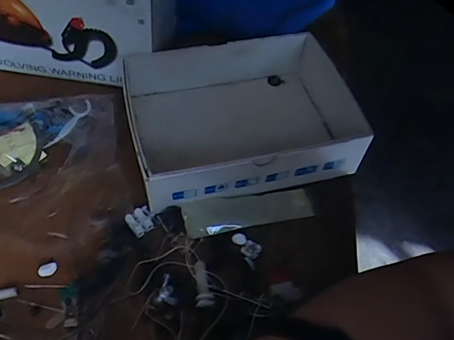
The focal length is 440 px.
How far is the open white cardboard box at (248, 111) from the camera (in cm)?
41.6
